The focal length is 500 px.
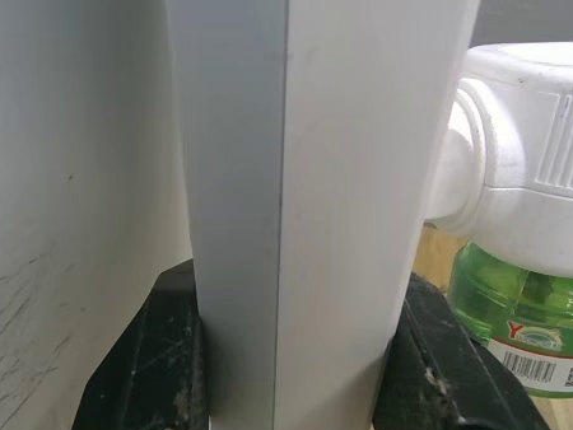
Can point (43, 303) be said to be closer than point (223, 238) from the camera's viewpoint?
No

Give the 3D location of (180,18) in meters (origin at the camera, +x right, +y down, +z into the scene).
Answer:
(-0.011, -0.020, 0.051)

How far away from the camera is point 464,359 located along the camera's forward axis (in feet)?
0.211

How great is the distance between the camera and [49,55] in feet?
0.236

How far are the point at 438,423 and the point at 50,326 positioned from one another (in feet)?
0.224

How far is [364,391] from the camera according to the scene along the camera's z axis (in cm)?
7.5

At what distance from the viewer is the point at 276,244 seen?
6.0 cm

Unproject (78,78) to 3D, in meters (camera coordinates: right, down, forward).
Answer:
(-0.033, -0.022, 0.078)

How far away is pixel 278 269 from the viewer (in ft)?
0.202

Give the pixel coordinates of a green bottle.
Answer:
(544, 322)

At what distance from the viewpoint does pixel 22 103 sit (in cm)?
7.0

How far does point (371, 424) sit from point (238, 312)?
34 mm

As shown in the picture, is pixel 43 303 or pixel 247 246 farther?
pixel 43 303

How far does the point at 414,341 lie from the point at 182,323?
31 mm

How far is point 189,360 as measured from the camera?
0.061 m

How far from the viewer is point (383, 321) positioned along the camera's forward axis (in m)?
0.068

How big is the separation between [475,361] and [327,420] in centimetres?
2.6
